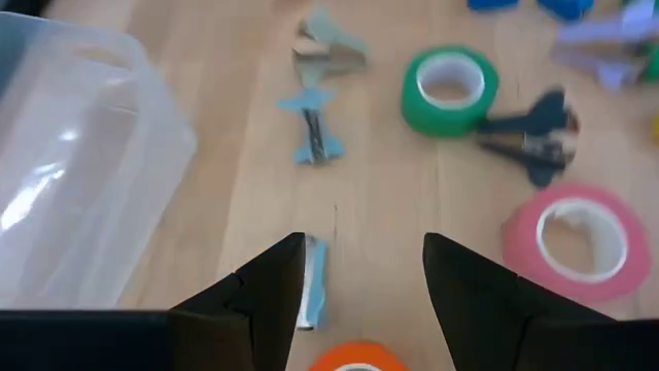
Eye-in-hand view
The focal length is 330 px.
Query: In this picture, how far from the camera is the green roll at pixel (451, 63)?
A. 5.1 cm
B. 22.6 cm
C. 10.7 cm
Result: B. 22.6 cm
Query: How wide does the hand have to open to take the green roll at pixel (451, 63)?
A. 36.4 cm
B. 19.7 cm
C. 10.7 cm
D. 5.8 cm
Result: D. 5.8 cm
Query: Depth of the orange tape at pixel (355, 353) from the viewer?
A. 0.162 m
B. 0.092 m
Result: A. 0.162 m
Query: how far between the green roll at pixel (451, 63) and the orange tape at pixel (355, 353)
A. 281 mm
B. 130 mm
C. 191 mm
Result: C. 191 mm
